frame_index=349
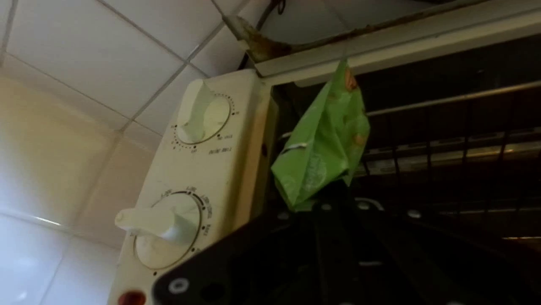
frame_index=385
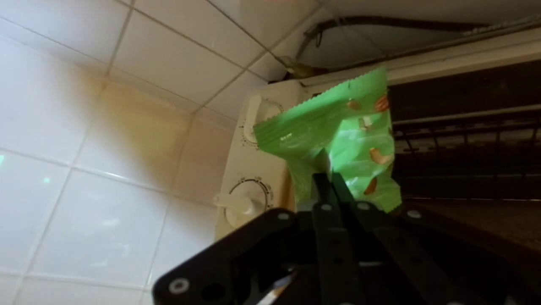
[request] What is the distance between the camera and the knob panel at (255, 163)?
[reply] approx. 27.3 cm
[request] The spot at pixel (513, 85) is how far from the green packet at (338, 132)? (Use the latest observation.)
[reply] approx. 17.3 cm
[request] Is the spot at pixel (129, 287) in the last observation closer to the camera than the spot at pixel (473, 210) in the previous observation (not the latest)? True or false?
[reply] false
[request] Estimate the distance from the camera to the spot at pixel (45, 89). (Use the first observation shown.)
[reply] approx. 30.5 cm
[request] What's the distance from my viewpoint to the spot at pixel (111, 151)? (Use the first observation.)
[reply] approx. 34.0 cm
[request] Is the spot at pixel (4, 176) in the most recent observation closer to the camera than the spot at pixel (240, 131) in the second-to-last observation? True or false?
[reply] false
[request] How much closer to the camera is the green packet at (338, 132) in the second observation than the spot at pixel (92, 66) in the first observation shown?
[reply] 11.6 cm
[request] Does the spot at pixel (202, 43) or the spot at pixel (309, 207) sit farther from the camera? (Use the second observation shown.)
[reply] the spot at pixel (202, 43)
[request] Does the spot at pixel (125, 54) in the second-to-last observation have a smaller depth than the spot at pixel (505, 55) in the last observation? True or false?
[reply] false
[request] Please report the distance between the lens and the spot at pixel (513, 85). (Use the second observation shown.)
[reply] approx. 23.3 cm
